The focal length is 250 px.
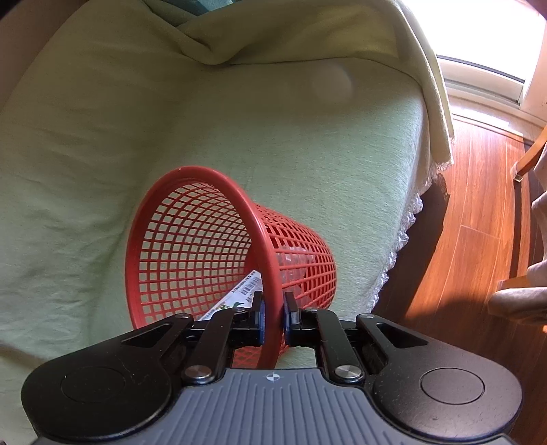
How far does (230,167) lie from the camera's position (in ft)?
1.511

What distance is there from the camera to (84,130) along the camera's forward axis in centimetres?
42.7

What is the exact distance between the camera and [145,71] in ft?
1.601

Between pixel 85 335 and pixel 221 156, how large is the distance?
57.3 centimetres

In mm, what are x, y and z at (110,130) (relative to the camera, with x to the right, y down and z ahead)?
(-360, -251, 481)

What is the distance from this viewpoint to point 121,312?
49.7 cm

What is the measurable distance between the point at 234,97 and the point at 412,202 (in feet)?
1.507

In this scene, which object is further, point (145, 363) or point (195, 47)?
point (195, 47)

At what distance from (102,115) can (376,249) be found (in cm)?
61.5

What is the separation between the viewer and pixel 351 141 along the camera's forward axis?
1.247 ft

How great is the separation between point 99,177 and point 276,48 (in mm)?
491

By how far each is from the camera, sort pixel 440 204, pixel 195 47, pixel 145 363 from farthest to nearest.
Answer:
pixel 440 204
pixel 195 47
pixel 145 363

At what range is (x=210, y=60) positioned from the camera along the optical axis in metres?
0.557

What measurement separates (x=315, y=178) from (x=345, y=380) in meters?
0.364

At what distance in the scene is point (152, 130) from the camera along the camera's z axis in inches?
22.49

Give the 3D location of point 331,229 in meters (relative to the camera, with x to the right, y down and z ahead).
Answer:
(0.094, -0.014, 0.368)

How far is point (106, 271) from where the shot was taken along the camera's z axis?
22.17 inches

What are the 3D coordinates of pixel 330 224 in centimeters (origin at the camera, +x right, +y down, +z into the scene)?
(9.3, -2.2, 37.0)

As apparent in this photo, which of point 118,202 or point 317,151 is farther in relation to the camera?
point 118,202

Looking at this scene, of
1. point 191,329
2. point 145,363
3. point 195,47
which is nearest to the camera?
point 145,363

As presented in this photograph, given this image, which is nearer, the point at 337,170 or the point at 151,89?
the point at 337,170

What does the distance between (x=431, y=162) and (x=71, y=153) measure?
31.84 inches

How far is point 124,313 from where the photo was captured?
49.2cm
